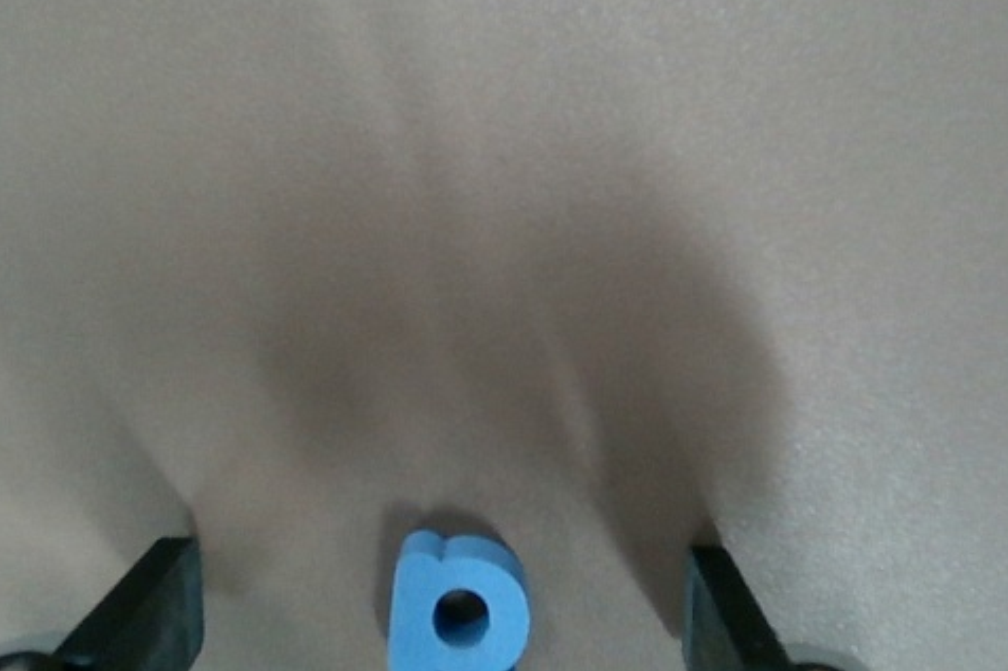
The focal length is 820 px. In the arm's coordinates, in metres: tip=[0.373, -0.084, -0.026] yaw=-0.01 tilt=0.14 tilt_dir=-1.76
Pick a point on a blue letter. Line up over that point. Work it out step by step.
Blue letter: at (458, 625)
Spot straight below the gripper: (444, 583)
Offset right in the image ~ 0.004 m
Offset up in the image ~ 0.004 m
Image right, in the arm's axes = (cos(yaw), sin(yaw)) = (cos(-0.01), sin(-0.01)) = (1.000, -0.010)
Image up, in the arm's axes = (-sin(yaw), cos(yaw)) = (0.010, 1.000)
Move = offset right * image right + offset up * image up = 0.004 * (1.000, -0.010) + 0.004 * (0.010, 1.000) = (0.004, 0.004) m
New position = tip + move = (0.373, -0.084) + (0.004, 0.004) = (0.377, -0.080) m
Length of the move = sqrt(0.004**2 + 0.004**2) = 0.006 m
Lined up already (within 0.02 m)? 0.006 < 0.02, so yes
